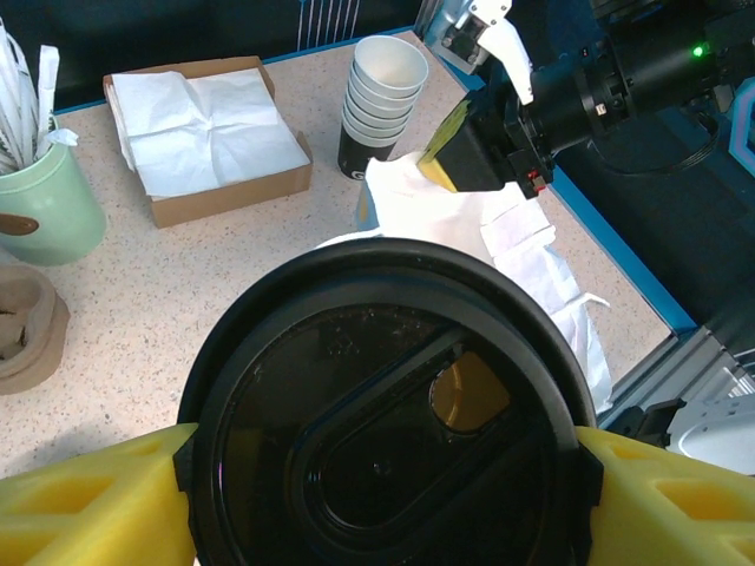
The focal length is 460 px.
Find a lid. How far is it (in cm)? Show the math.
Pixel: (375, 401)
Edge pixels: (182, 402), (589, 402)
Size in the image = 589 − 182 = 407 px
True size ≈ 8.0 cm
Depth = focal length × true size / size in the image = 460 × 8.0 / 407 = 9.0 cm
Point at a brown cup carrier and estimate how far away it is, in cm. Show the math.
Pixel: (35, 315)
Edge pixels: (34, 270), (34, 386)
Size in the image = 386 − 270 = 116 px
True size ≈ 10.7 cm
Depth = focal length × true size / size in the image = 460 × 10.7 / 116 = 42.4 cm
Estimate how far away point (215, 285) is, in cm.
55.5
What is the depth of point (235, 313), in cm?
9.1
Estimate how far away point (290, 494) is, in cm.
8.5
